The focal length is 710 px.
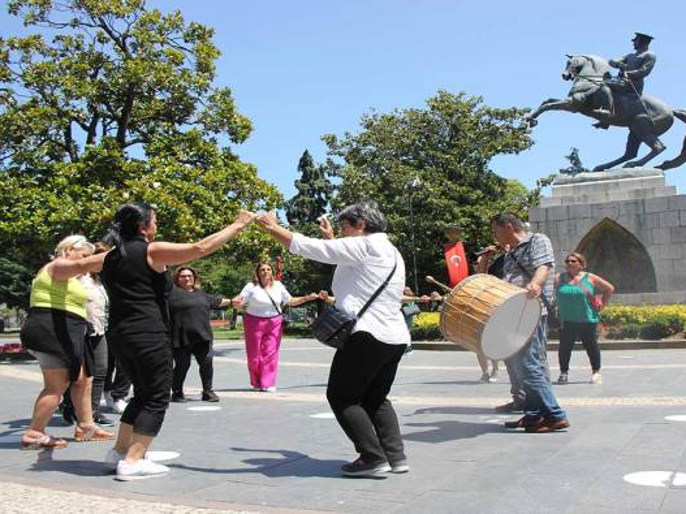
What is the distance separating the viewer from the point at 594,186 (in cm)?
1940

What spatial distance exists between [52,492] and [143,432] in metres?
0.61

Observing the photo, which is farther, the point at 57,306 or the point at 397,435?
the point at 57,306

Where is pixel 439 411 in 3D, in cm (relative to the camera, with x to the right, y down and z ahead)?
(101, 162, 743)

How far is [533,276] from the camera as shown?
6119 millimetres

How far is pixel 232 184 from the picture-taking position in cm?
1918

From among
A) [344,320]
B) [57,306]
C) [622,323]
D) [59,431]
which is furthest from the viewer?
[622,323]

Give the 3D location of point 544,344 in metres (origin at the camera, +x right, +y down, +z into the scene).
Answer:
(1.81, 0.78, 6.31)

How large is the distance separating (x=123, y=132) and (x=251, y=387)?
11.0 metres

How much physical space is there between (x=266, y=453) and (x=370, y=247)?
1.93m

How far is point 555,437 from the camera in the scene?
5652mm

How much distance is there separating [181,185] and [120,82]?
10.3 feet

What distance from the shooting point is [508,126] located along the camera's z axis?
123ft

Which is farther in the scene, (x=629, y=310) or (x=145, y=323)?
(x=629, y=310)

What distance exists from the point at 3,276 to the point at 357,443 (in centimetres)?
4842

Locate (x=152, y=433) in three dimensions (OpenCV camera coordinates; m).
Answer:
(-1.23, 1.15, 4.66)

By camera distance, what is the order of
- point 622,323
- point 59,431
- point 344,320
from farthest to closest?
point 622,323 → point 59,431 → point 344,320

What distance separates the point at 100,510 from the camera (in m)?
3.89

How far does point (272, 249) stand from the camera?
20.2m

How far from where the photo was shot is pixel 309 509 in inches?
151

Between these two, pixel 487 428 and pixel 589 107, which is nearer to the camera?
pixel 487 428

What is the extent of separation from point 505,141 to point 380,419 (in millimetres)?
33341

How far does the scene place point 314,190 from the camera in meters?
52.9
